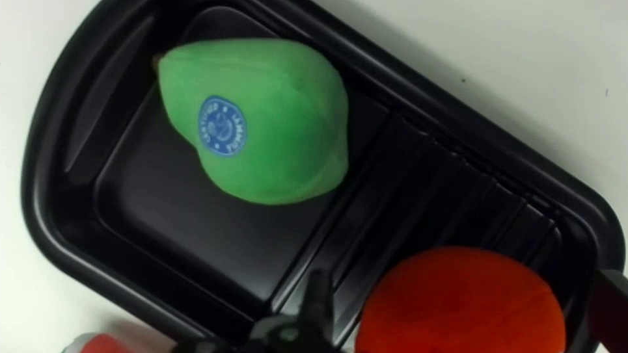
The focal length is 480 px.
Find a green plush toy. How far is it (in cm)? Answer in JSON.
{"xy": [274, 125], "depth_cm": 16.4}
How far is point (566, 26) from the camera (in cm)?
22.0
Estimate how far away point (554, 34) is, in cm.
22.1
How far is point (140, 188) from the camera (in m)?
0.231
